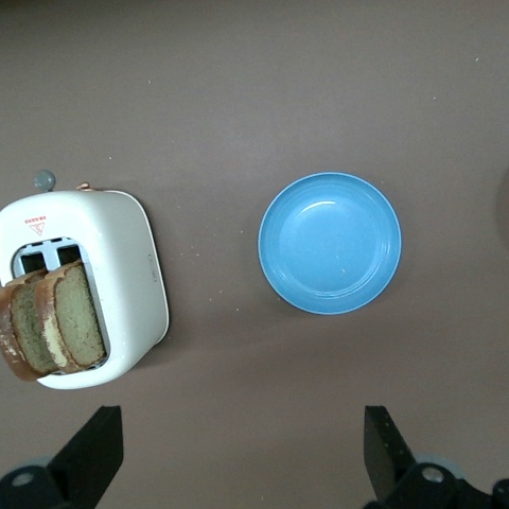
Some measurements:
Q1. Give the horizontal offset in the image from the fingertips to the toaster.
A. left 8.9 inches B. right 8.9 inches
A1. A. left 8.9 inches

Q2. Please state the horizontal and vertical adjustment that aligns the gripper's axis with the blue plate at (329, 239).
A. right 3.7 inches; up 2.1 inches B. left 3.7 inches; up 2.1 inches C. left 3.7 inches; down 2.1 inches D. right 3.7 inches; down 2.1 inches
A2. A. right 3.7 inches; up 2.1 inches

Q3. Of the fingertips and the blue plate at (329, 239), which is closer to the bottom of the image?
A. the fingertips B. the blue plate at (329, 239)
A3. A. the fingertips

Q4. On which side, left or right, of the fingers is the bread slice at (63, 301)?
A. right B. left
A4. B. left

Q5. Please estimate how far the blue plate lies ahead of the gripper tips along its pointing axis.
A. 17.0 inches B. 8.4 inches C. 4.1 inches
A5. A. 17.0 inches

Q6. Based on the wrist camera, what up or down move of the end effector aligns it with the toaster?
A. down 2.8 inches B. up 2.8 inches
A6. B. up 2.8 inches

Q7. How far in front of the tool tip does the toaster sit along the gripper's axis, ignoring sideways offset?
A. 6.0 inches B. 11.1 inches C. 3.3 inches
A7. B. 11.1 inches

